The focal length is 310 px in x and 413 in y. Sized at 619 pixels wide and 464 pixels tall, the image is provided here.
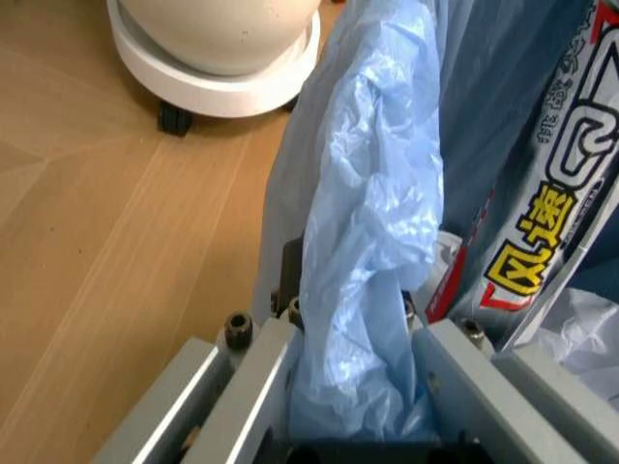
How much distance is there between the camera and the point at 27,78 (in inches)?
22.20

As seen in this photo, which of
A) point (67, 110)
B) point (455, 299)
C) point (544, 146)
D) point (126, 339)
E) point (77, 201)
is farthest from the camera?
point (67, 110)

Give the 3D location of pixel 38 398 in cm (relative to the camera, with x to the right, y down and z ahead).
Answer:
(-32.7, 15.1, 37.8)

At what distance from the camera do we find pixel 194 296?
1.529ft

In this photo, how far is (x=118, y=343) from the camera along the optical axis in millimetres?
417

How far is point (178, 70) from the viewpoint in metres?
0.506

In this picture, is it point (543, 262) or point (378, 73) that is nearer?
point (378, 73)

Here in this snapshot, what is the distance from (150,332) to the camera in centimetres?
43.2

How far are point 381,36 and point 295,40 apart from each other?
0.482 metres

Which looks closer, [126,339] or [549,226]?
[549,226]

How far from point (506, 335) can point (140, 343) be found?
0.431 metres

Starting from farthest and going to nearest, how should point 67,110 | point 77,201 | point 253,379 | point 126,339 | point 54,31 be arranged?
point 54,31 → point 67,110 → point 77,201 → point 126,339 → point 253,379

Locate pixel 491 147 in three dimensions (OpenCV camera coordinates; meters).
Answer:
(0.102, -0.035, 0.173)

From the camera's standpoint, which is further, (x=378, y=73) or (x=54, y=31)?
(x=54, y=31)

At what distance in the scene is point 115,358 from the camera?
40.9 centimetres

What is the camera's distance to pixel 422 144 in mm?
94

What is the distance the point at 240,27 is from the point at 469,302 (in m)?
0.430

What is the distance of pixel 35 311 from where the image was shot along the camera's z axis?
411mm

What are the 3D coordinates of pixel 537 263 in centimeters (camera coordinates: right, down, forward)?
(9.1, 0.9, 12.3)

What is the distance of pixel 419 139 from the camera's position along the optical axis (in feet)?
0.308

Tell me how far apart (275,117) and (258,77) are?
0.122 meters

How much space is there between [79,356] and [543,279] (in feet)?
1.607

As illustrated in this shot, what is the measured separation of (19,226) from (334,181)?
1.839ft
